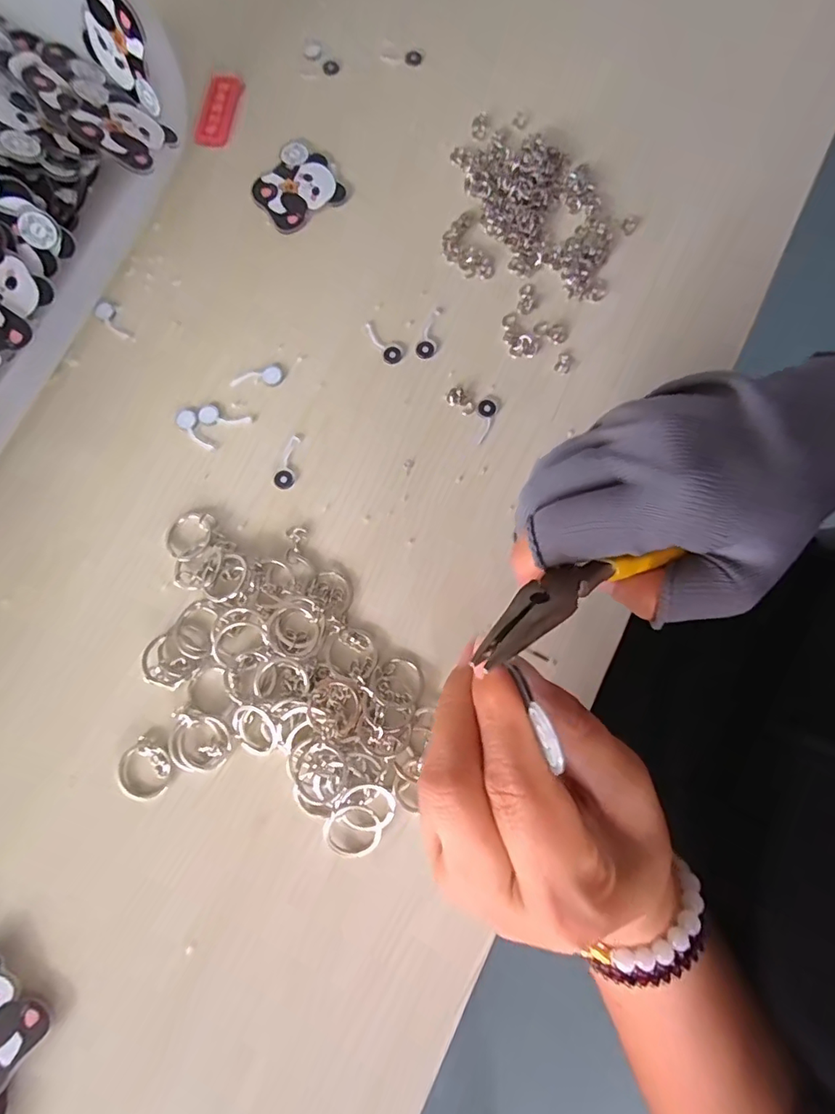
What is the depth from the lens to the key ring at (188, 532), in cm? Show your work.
Edges: (167, 550), (215, 518)
True size across the view: about 2.8 cm
Size in the image = sqrt((215 - 167)^2 + (550 - 518)^2) = 58 px
Focal length: about 520 px
Depth = focal length * true size / size in the image = 520 * 2.8 / 58 = 25.1 cm
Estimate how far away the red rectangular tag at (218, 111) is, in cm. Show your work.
Edges: (229, 74), (208, 147)
True size across the view: about 4.5 cm
Size in the image = sqrt((229 - 208)^2 + (147 - 74)^2) = 76 px
Depth = focal length * true size / size in the image = 520 * 4.5 / 76 = 30.8 cm
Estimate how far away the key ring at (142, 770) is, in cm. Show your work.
Edges: (148, 731), (148, 801)
True size across the view: about 3.2 cm
Size in the image = 801 - 731 = 70 px
Depth = focal length * true size / size in the image = 520 * 3.2 / 70 = 23.8 cm
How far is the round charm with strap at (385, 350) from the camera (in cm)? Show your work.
Edges: (365, 327), (403, 358)
True size across the view: about 2.6 cm
Size in the image = sqrt((403 - 365)^2 + (358 - 327)^2) = 49 px
Depth = focal length * true size / size in the image = 520 * 2.6 / 49 = 27.6 cm
